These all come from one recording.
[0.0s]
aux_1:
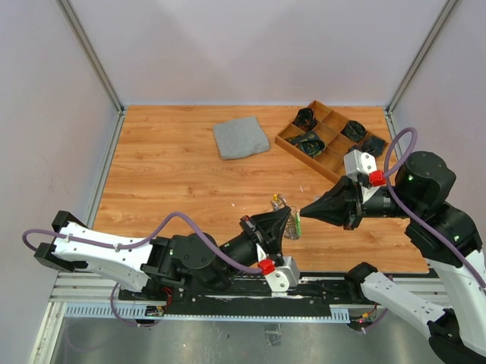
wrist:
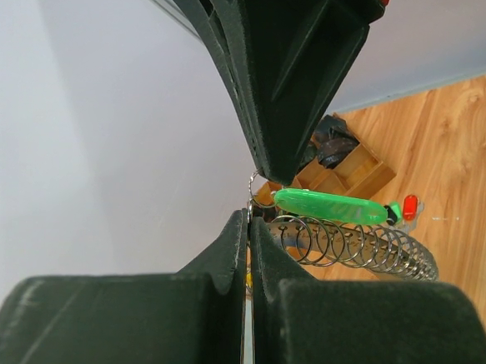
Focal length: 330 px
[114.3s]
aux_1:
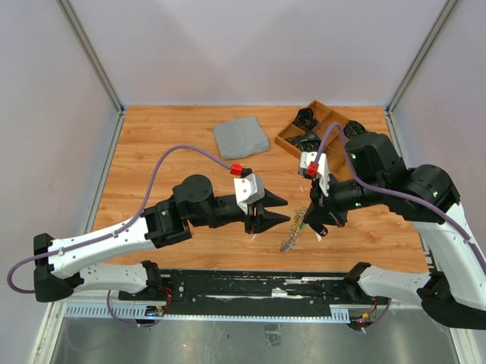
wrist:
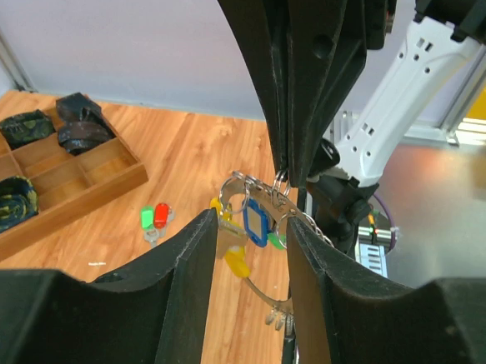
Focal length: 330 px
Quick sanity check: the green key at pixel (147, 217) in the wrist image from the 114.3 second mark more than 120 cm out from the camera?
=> No
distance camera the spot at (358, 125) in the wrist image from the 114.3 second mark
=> The image puts the spot at (358, 125) in the wrist image from the 114.3 second mark at a depth of 40 cm.
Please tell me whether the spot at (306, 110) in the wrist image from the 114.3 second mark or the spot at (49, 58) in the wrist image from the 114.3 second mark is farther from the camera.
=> Comparing how far the spot at (306, 110) in the wrist image from the 114.3 second mark and the spot at (49, 58) in the wrist image from the 114.3 second mark are from the camera, the farther is the spot at (49, 58) in the wrist image from the 114.3 second mark.
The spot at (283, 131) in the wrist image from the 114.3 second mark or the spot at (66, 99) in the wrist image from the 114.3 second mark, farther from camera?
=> Of the spot at (283, 131) in the wrist image from the 114.3 second mark and the spot at (66, 99) in the wrist image from the 114.3 second mark, the one farther from the camera is the spot at (66, 99) in the wrist image from the 114.3 second mark.
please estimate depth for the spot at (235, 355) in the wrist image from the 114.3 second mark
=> The scene depth at the spot at (235, 355) in the wrist image from the 114.3 second mark is 42 cm.
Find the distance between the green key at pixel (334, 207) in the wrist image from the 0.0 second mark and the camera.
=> The depth of the green key at pixel (334, 207) in the wrist image from the 0.0 second mark is 15 cm.
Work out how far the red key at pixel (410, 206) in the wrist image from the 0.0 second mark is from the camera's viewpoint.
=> The range from the camera to the red key at pixel (410, 206) in the wrist image from the 0.0 second mark is 55 cm.
